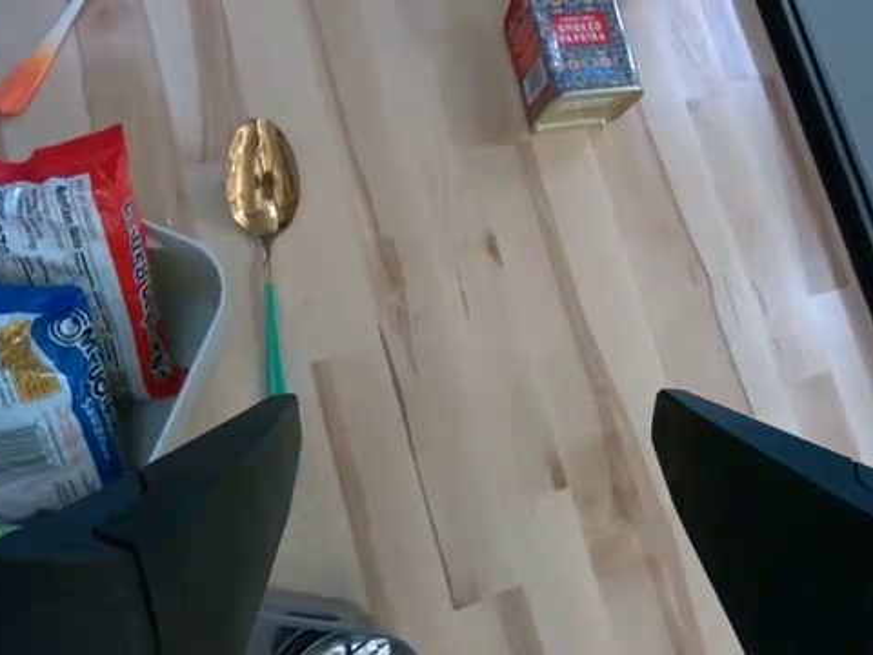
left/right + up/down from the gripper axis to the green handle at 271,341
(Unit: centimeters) left by 10.3 cm, then down by 7.2 cm
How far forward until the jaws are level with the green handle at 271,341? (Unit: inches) 8.4 in
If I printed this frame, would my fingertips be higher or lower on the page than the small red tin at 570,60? lower
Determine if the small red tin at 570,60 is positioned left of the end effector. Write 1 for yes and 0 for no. 0
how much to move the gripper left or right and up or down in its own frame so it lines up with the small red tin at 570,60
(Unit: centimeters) right by 7.1 cm, then up by 7.8 cm
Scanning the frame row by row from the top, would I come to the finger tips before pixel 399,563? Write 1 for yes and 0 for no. 1
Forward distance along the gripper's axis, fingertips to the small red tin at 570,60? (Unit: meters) 0.299 m
